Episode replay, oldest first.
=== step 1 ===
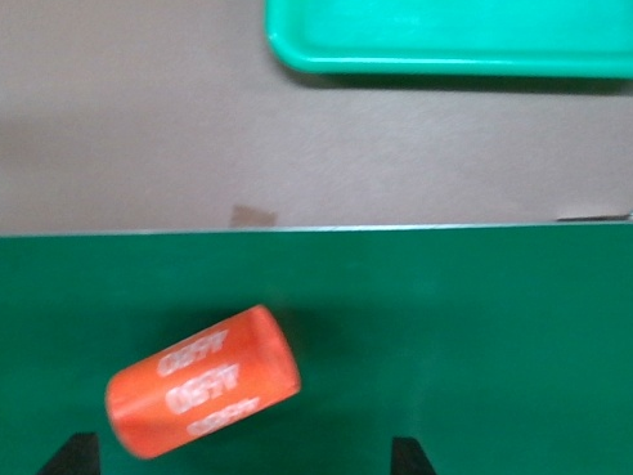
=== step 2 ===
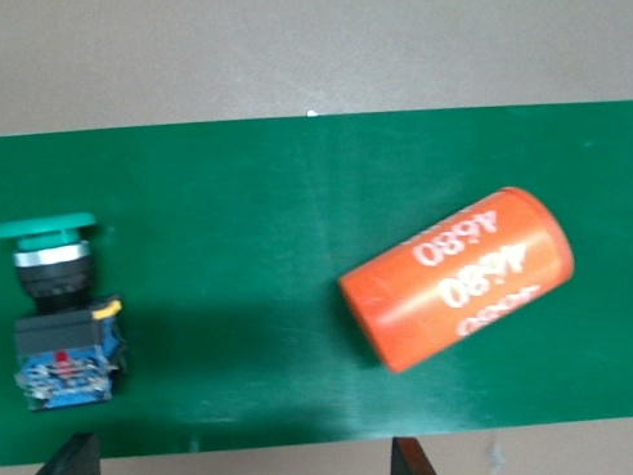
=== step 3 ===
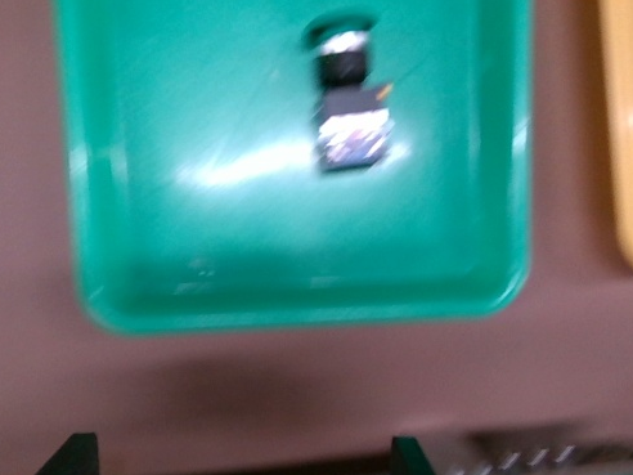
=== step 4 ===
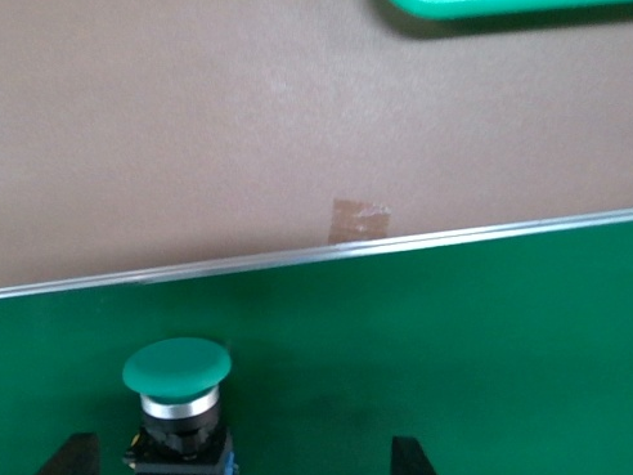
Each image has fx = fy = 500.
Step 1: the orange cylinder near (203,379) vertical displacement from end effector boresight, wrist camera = Up by 1.3 centimetres.
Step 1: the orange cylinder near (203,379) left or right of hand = Left.
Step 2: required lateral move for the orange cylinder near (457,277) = Right.
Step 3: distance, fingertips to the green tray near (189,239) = 15.8 centimetres.
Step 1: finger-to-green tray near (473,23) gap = 27.7 centimetres.
